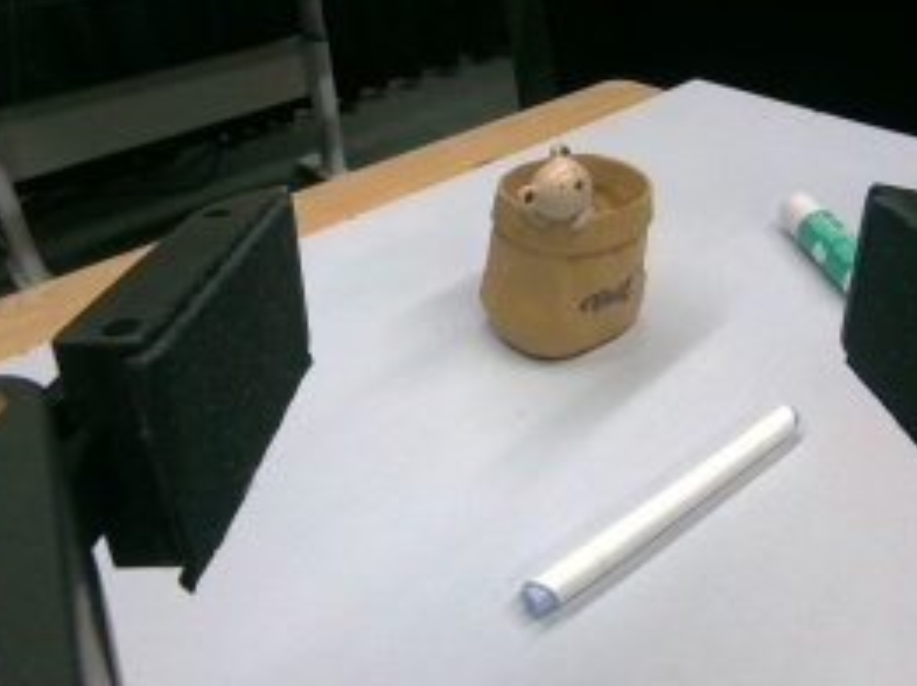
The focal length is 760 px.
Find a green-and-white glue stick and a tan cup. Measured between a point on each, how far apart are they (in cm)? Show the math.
Green-and-white glue stick: pixel (810, 222), depth ~ 44.9 cm
Tan cup: pixel (565, 274), depth ~ 34.9 cm
Gap in the image plane ~ 15.3 cm
Depth gap = 44.9 - 34.9 = 10.0 cm
Total distance = sqrt(gap in the image plane**2 + depth gap**2) = sqrt(15.3**2 + 10.0**2) = 18.3 cm
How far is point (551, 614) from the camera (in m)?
0.258
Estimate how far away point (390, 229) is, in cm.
49.4
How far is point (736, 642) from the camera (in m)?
0.248
